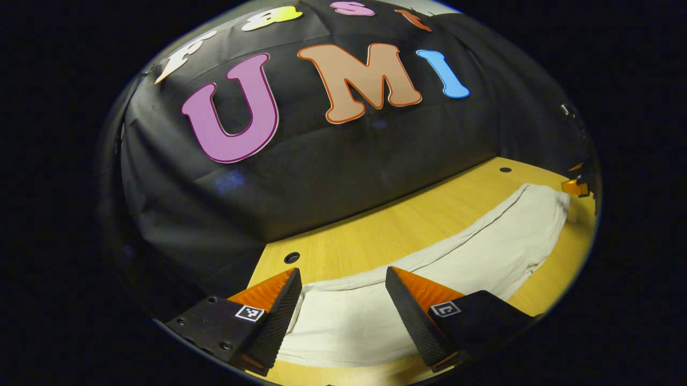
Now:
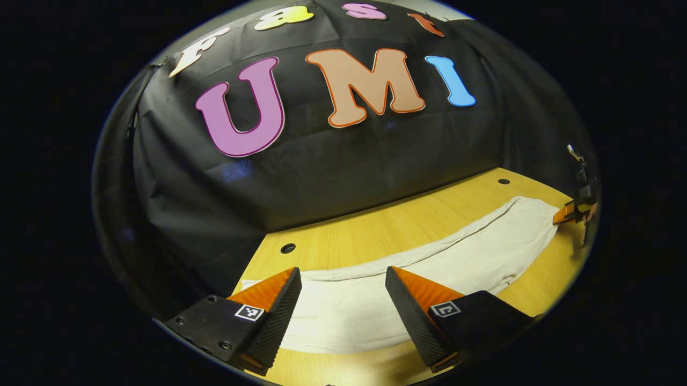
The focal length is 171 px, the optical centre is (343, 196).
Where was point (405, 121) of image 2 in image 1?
[403, 115]
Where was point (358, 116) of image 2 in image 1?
[356, 110]
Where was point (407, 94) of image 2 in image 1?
[403, 87]
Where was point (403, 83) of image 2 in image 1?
[399, 77]
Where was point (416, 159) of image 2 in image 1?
[417, 153]
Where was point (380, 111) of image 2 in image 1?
[378, 105]
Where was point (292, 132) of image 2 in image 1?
[287, 131]
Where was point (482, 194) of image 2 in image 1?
[488, 184]
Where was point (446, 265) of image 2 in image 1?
[469, 259]
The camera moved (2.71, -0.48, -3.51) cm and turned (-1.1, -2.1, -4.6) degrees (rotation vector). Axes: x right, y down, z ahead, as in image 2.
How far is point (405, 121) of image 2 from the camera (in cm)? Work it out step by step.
Match in image 1: (403, 115)
Lens distortion: too large to triangulate
Estimated depth ≈ 45.9 cm
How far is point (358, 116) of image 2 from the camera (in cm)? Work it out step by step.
Match in image 1: (356, 110)
Lens distortion: too large to triangulate
Estimated depth ≈ 43.1 cm
